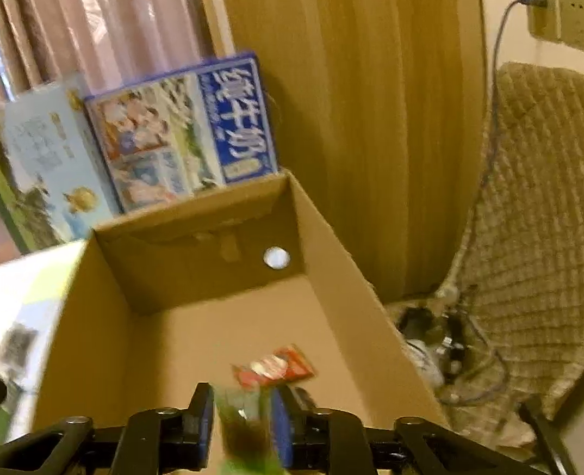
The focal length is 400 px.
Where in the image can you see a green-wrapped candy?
(244, 434)

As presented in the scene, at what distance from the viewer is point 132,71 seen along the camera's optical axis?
132.7 cm

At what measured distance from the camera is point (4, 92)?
120.6 centimetres

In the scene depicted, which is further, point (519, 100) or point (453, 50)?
point (453, 50)

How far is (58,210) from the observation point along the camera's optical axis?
1.971 ft

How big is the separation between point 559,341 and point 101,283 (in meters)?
0.652

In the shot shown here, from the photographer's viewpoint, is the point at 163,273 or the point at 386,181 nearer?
the point at 163,273

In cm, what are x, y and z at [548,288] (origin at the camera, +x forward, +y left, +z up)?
(57.5, -42.6, -6.7)

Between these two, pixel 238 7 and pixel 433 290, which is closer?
pixel 238 7

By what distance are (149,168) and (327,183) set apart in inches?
13.50

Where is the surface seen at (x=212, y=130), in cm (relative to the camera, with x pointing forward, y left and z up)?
(61.5, 11.9, 16.9)

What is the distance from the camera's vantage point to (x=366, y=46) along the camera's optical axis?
26.84 inches

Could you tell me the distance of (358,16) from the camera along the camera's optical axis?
0.651 metres

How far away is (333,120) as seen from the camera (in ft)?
2.436

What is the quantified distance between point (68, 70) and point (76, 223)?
1.000 meters

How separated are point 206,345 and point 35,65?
1402 millimetres

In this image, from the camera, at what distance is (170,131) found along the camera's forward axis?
60.7 cm

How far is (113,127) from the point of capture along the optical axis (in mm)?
591
